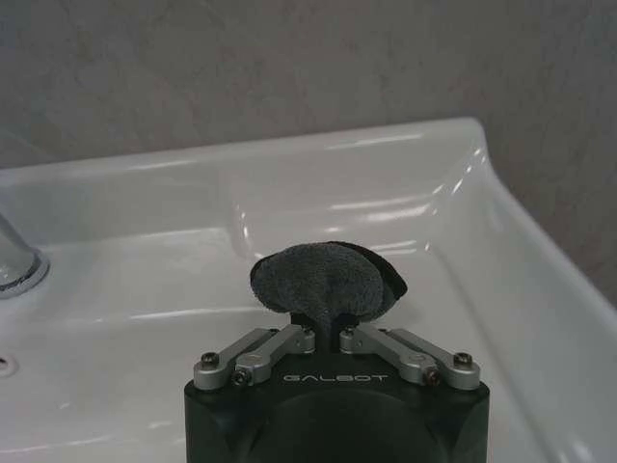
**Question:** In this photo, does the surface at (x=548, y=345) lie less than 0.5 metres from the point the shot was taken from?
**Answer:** Yes

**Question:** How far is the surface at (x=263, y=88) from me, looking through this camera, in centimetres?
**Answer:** 29.3 centimetres

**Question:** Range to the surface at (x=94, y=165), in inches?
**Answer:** 12.1 inches

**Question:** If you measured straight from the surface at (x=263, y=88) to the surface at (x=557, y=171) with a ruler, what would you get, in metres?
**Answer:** 0.295 metres

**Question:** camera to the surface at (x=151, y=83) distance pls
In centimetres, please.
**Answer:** 28.3 centimetres

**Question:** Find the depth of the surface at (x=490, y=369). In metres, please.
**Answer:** 0.220 metres

